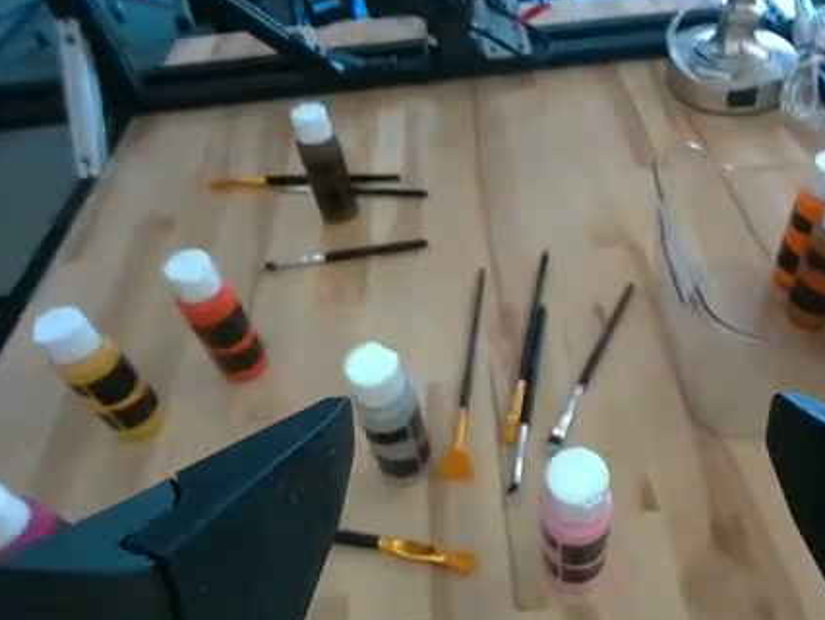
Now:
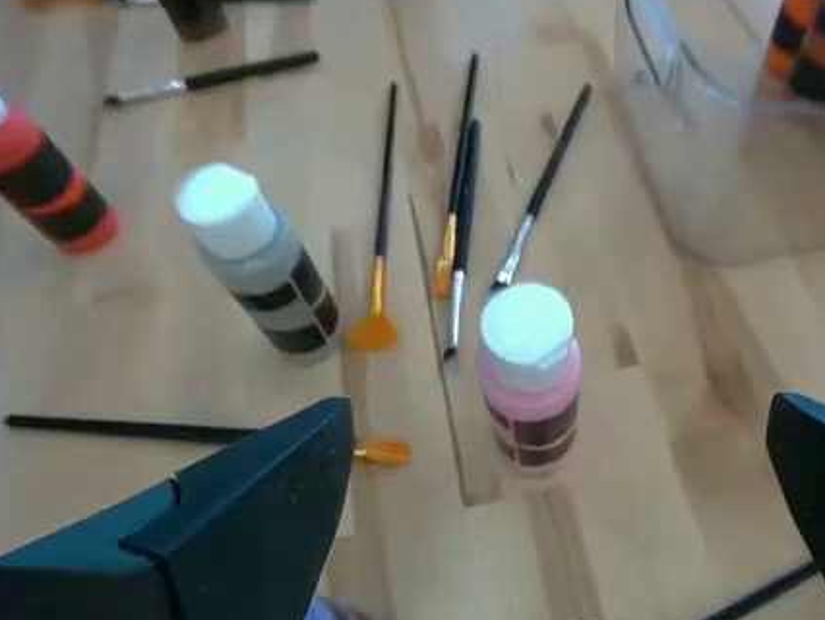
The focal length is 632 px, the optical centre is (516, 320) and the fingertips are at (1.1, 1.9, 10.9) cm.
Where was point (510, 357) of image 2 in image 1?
[560, 496]
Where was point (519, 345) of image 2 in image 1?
[569, 489]
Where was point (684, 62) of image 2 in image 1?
[698, 300]
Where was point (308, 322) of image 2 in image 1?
[411, 455]
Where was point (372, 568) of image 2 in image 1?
out of view
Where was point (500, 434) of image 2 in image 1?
[548, 555]
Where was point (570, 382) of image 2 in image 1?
[604, 519]
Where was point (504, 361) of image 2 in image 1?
[556, 498]
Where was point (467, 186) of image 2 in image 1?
[534, 358]
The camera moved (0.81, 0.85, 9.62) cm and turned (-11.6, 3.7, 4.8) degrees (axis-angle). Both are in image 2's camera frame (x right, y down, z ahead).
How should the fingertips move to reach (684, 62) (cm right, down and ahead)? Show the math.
Match in image 1: (698, 300)
Lens distortion: small
Corrected for the turn = (698, 300) rotated by (11.6, -3.7, -4.8) degrees = (651, 157)
Disparity in y = 157 - 62 = 95 px
Pixels from centre = 157 - 320 = -163 px
Depth = (focal length * move down - pixels from centre * move ahead) / disparity = (632 * 0.85 - (-163) * 9.62) / 95 = (537.2 - (-1568.06)) / 95 = 2105.26 / 95 = 22.2 cm
Right of the camera = (x - centre x) * depth / focal length = (684 - 516) * 22.2 / 632 = 5.9 cm
Down from the camera = (y - centre y) * depth / focal length = (62 - 320) * 22.2 / 632 = -9.1 cm
From the fingertips = (right, down, depth) - fingertips = (5.9, -9.1, 22.2) - (1.1, 1.9, 10.9) = (4.8, -11.0, 11.3) cm
Between the fingers? no
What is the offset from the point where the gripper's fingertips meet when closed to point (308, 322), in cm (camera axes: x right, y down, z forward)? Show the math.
Match in image 1: (411, 455)
Lens distortion: small
Corrected for the turn = (411, 455) rotated by (11.6, -3.7, -4.8) degrees = (378, 336)
Disparity in x = 378 - 308 = 70 px
Pixels from centre = 378 - 516 = -138 px
Depth = (focal length * move right - pixels from centre * move ahead) / disparity = (632 * 0.81 - (-138) * 9.62) / 70 = (511.92 - (-1327.56)) / 70 = 1839.48 / 70 = 26.3 cm
Right of the camera = (x - centre x) * depth / focal length = (308 - 516) * 26.3 / 632 = -8.7 cm
Down from the camera = (y - centre y) * depth / focal length = (322 - 320) * 26.3 / 632 = 0.1 cm
From the fingertips = (right, down, depth) - fingertips = (-8.7, 0.1, 26.3) - (1.1, 1.9, 10.9) = (-9.8, -1.8, 15.4) cm
Between the fingers? no
